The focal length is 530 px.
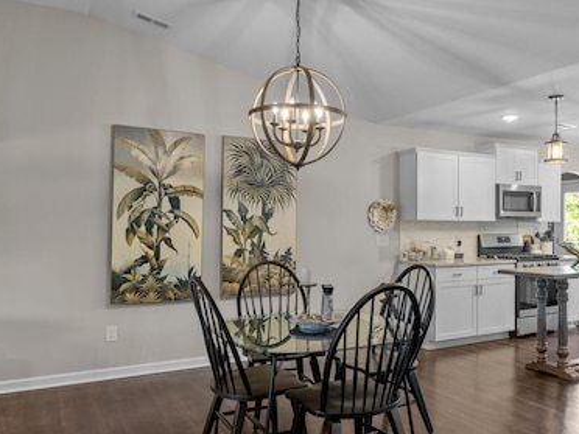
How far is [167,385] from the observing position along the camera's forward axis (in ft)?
14.5

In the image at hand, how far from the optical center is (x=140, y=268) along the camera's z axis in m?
4.72

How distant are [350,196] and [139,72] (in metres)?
2.41

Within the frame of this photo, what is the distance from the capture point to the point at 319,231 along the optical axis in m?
5.49

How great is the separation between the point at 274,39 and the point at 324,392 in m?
3.03

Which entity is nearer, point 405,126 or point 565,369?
point 565,369

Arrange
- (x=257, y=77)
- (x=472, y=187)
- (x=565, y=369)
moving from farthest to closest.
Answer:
(x=472, y=187) > (x=257, y=77) > (x=565, y=369)

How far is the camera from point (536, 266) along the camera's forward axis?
5330mm

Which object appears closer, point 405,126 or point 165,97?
point 165,97

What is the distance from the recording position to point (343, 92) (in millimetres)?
5210

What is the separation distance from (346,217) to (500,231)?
96.0 inches

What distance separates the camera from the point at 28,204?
441 cm

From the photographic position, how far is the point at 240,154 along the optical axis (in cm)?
508

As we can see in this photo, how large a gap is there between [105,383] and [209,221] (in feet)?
5.28

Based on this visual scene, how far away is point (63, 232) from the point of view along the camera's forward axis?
452 cm

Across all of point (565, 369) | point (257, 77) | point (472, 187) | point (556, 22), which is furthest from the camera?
point (472, 187)

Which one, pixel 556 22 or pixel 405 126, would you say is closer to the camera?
pixel 556 22

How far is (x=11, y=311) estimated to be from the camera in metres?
4.36

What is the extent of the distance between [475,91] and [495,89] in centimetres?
17

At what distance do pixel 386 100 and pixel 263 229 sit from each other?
1.76 metres

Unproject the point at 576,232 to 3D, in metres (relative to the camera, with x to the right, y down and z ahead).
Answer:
(4.63, 0.25, 8.11)

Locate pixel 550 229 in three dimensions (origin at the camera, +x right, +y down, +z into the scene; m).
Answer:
(3.71, 0.18, 7.20)

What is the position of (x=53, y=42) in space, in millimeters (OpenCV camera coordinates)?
(-1899, -1418, 4513)
